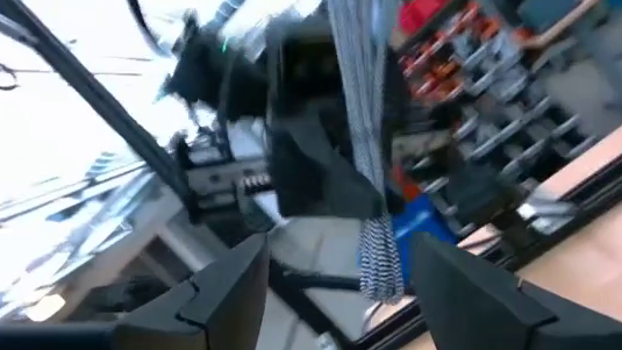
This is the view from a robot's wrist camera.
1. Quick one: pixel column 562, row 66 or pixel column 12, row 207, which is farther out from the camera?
The more distant is pixel column 12, row 207.
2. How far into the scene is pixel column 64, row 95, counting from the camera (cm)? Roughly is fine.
It's about 360 cm away.
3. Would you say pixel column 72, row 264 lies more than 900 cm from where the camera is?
No
